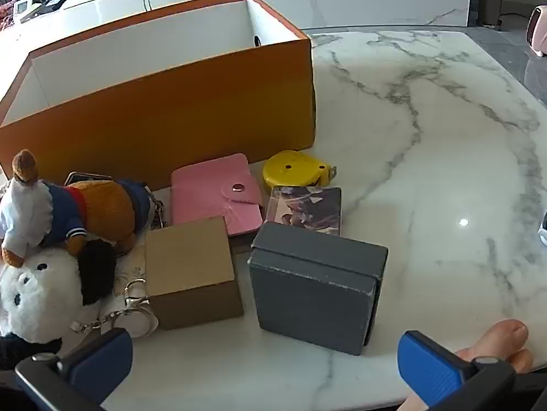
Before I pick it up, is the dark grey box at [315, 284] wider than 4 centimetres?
yes
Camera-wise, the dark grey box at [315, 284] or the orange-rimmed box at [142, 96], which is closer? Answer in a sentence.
The nearer to the camera, of the dark grey box at [315, 284] and the orange-rimmed box at [142, 96], is the dark grey box.
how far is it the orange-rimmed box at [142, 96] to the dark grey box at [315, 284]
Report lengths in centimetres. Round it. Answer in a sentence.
The distance of the orange-rimmed box at [142, 96] from the dark grey box at [315, 284] is about 22 centimetres.
